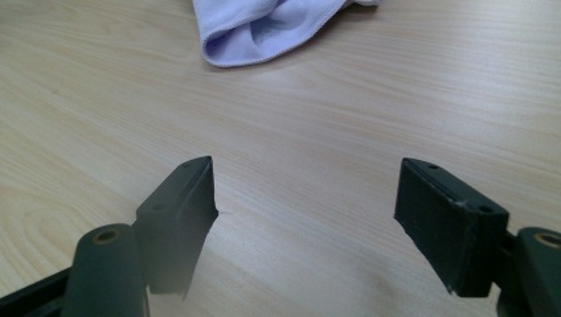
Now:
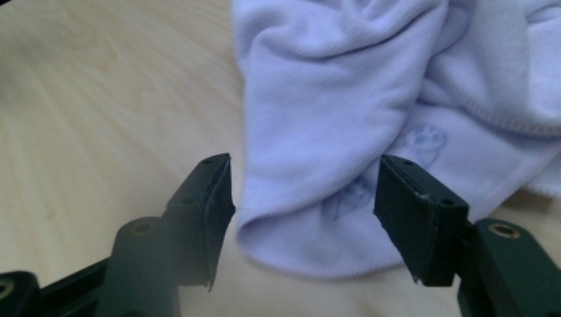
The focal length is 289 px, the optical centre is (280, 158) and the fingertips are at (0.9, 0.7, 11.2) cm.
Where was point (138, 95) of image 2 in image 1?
[105, 26]
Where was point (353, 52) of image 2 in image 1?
out of view
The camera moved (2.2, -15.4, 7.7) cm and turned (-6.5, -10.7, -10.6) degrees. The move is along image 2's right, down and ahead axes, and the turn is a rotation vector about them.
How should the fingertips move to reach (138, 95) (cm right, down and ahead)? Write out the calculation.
Same point in image 1: (105, 26)
Lens distortion: small
Without the rotation = (105, 26) rotated by (6.5, 10.7, 10.6) degrees = (192, -28)
Parallax in y = -28 − 95 = -123 px
Pixels from centre = -28 − 158 = -186 px
Depth = (focal length × move down − pixels from centre × move ahead) / parallax = (289 × (-15.4) − (-186) × 7.7) / (-123) = (-4450.6 − (-1432.2)) / (-123) = -3018.4 / (-123) = 24.5 cm
Right of the camera = (x − centre x) × depth / focal length = (138 − 280) × 24.5 / 289 = -12.0 cm
Down from the camera = (y − centre y) × depth / focal length = (95 − 158) × 24.5 / 289 = -5.3 cm
From the fingertips = (right, down, depth) − fingertips = (-12.0, -5.3, 24.5) − (0.9, 0.7, 11.2) = (-12.9, -6.0, 13.3) cm
Is that point where the fingertips would close? no
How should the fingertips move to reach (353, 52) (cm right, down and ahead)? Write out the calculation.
Same point in image 1: out of view, so can't triangulate
Estimated depth ≈ 16.3 cm
Right of the camera = (x − centre x) × depth / focal length = (353 − 280) × 16.3 / 289 = 4.1 cm
Down from the camera = (y − centre y) × depth / focal length = (52 − 158) × 16.3 / 289 = -6.0 cm
From the fingertips = (right, down, depth) − fingertips = (4.1, -6.0, 16.3) − (0.9, 0.7, 11.2) = (3.2, -6.7, 5.1) cm
Is that point where the fingertips would close? no
